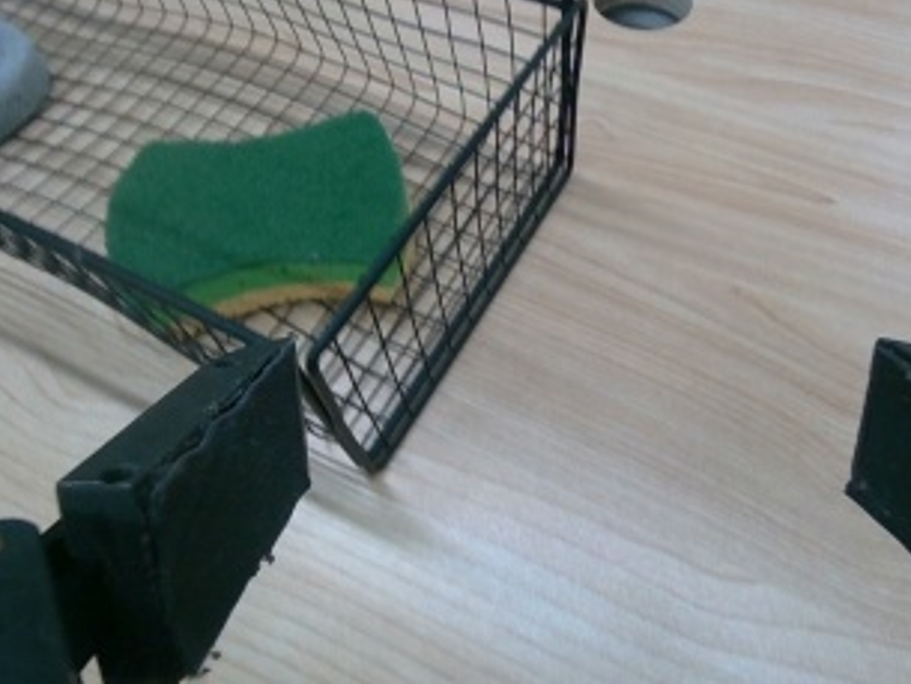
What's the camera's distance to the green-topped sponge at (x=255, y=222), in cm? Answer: I'd say 21.9 cm.
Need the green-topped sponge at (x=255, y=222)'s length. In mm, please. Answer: close to 98 mm
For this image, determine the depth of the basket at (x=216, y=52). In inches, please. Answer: Maybe 12.0 in.
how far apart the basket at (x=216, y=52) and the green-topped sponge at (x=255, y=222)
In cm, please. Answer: About 13.9 cm.
